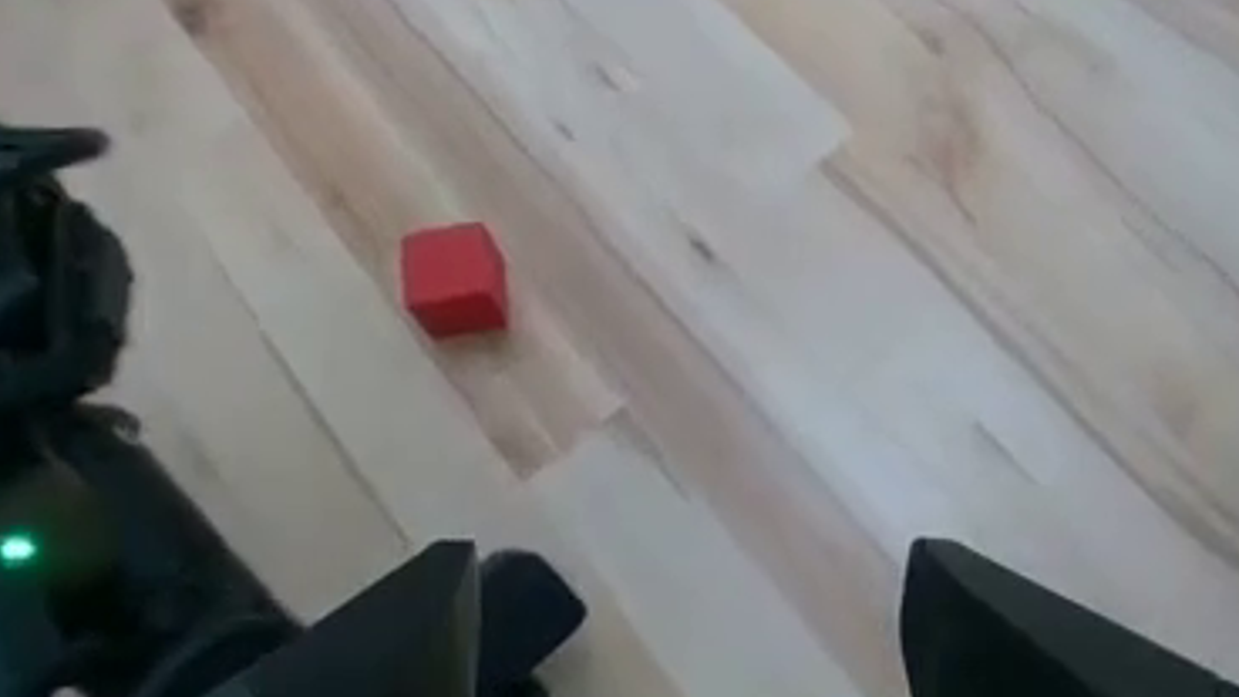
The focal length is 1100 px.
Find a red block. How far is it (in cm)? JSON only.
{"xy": [452, 257], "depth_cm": 38.2}
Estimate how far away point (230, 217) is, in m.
0.439
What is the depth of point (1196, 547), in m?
0.338
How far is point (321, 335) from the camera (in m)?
0.414
